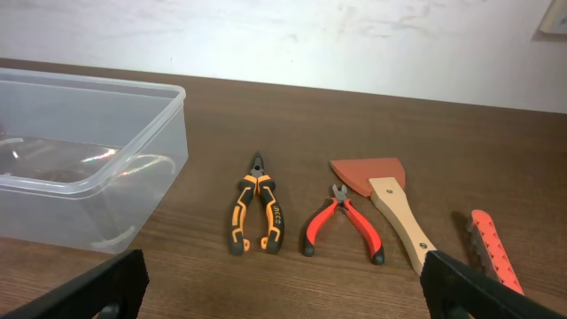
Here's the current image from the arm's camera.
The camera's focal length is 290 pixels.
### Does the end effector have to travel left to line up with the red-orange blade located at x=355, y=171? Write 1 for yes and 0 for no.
0

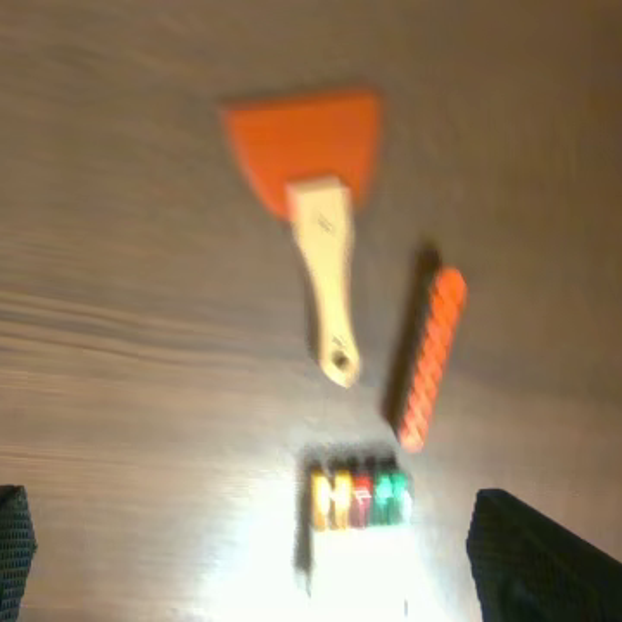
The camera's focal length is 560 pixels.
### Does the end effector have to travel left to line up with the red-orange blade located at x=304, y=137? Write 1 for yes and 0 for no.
0

